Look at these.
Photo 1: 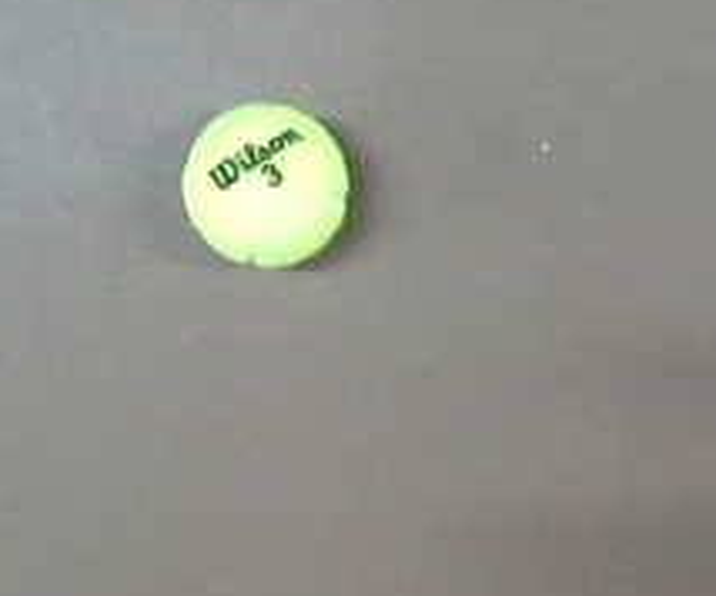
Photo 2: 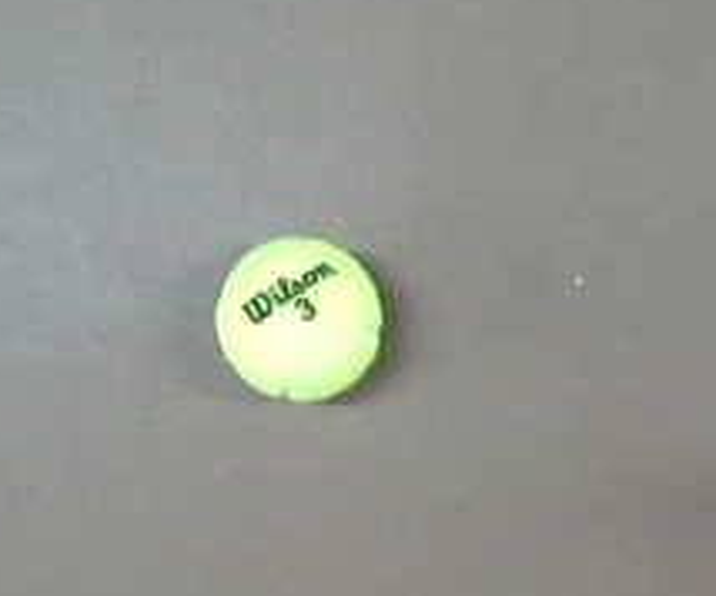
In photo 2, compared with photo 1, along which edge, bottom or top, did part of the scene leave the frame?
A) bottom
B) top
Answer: A) bottom
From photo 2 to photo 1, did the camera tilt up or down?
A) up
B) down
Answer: B) down
